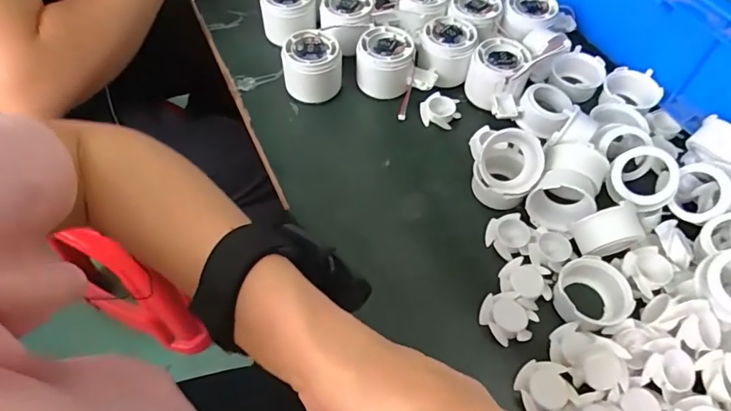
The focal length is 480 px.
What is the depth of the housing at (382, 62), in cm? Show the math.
Edges: (385, 25), (385, 100)
Actual span ≈ 7.7 cm
Span in the image = 100 - 25 = 75 px
Depth = focal length · actual span / span in the image = 480 · 7.7 / 75 = 49.3 cm
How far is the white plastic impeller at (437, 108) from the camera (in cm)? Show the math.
Edges: (419, 114), (461, 114)
Actual span ≈ 4.3 cm
Span in the image = 461 - 419 = 42 px
Depth = focal length · actual span / span in the image = 480 · 4.3 / 42 = 49.1 cm
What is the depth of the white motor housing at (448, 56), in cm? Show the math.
Edges: (445, 15), (445, 88)
Actual span ≈ 7.6 cm
Span in the image = 88 - 15 = 73 px
Depth = focal length · actual span / span in the image = 480 · 7.6 / 73 = 50.0 cm
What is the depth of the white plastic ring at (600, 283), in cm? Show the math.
Edges: (552, 302), (635, 302)
Actual span ≈ 6.5 cm
Span in the image = 635 - 552 = 83 px
Depth = focal length · actual span / span in the image = 480 · 6.5 / 83 = 37.6 cm
